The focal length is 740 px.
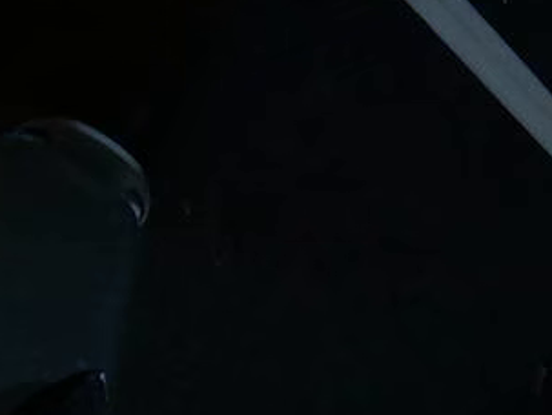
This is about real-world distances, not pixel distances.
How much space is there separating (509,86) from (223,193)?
14.4 centimetres

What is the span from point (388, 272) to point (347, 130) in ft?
0.244

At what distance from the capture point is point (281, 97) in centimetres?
34.6

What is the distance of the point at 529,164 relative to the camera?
366mm

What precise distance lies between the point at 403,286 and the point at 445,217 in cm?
4.0

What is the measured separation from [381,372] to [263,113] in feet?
0.480

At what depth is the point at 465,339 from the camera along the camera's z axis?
38.2cm

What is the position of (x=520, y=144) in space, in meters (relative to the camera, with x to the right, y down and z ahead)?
(0.118, -0.030, 0.363)

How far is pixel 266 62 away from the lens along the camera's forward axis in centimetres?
34.2

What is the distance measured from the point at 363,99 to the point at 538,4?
0.089 m

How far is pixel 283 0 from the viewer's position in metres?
0.336

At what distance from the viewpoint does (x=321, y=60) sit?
0.344 metres

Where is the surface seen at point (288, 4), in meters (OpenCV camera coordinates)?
(0.006, -0.089, 0.337)

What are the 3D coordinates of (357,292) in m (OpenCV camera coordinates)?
(0.041, 0.043, 0.369)

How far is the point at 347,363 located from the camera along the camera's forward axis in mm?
376

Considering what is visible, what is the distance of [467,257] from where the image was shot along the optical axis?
373mm

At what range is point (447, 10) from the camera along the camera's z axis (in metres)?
0.344
